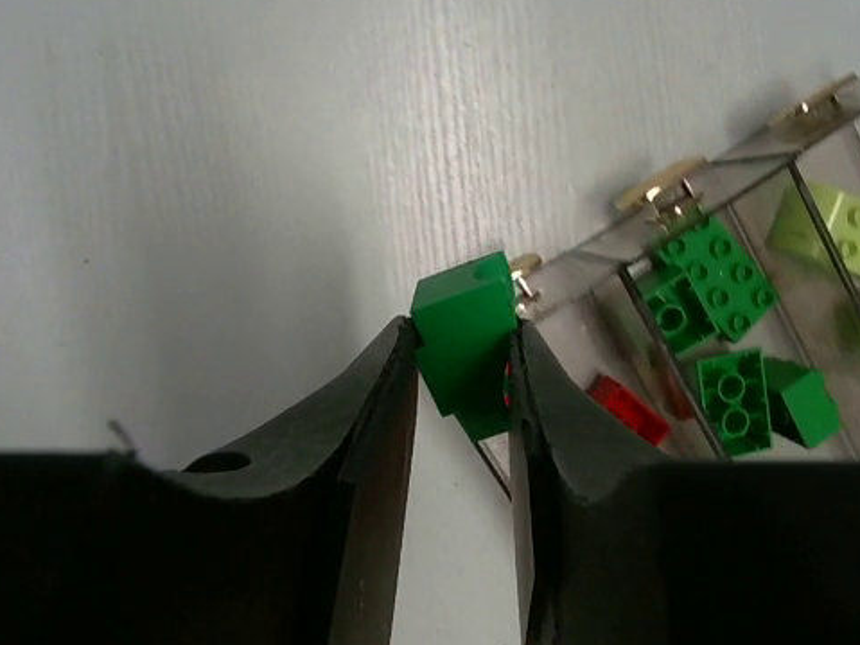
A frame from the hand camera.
Say the small dark green lego located at x=807, y=417 is blown rightward. Does it drift toward the edge or the middle of the image? Answer: the edge
If the small dark green lego located at x=807, y=417 were pushed a little toward the right edge of the frame, would it get farther from the centre? Answer: yes
